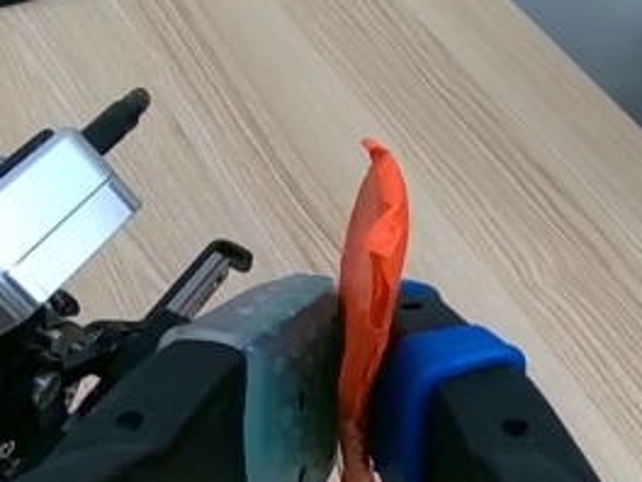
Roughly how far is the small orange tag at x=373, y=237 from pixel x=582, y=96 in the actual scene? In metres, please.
Just about 0.544 m.
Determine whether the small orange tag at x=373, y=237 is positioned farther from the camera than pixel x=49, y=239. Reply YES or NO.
NO
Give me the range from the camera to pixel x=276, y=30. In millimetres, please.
I'd estimate 667 mm.
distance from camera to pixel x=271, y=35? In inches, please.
The depth is 26.1 in.
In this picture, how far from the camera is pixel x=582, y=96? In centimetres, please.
It's about 62.0 cm away.
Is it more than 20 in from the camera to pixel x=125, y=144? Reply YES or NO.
YES
